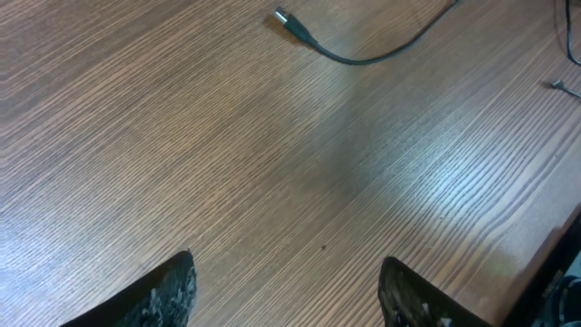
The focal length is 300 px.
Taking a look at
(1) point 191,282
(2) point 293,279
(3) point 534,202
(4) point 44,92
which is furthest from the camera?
(3) point 534,202

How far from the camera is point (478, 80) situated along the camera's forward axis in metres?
0.357

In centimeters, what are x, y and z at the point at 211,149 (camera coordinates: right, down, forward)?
(-7.0, -1.3, 25.7)

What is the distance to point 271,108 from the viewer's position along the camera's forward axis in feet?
0.899

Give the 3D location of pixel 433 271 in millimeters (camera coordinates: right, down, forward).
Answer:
(164, 123, 335)

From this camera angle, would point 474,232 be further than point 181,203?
Yes

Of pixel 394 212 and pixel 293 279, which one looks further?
pixel 394 212

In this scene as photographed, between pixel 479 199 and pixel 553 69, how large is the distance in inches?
8.71

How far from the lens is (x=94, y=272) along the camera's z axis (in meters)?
0.229

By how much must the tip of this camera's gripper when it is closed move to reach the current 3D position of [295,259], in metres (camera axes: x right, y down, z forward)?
(0.005, 0.057, 0.187)

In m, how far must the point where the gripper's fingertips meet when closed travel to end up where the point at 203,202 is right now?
0.176

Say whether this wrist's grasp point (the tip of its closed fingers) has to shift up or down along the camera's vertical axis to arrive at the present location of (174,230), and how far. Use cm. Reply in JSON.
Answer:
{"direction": "down", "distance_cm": 2.2}

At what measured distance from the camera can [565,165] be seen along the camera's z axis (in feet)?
1.346

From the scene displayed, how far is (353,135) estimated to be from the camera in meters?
0.302

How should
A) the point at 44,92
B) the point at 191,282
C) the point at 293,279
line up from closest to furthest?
the point at 191,282 → the point at 44,92 → the point at 293,279

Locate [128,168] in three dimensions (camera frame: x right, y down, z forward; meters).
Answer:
(-0.131, 0.003, 0.236)

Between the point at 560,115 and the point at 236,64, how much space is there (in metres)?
0.450

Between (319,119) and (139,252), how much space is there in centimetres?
19.7

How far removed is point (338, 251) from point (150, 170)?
19.1cm

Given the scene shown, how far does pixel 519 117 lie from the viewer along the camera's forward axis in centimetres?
38.1

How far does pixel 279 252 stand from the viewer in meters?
0.277

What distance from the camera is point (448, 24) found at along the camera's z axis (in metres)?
0.342

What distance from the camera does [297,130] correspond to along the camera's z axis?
28.2 cm

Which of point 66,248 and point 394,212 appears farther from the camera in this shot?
point 394,212

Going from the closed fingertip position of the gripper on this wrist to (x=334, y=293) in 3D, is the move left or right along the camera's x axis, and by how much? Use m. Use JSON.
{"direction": "right", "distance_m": 0.045}

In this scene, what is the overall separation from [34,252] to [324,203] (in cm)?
23.8

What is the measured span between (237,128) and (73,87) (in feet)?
0.423
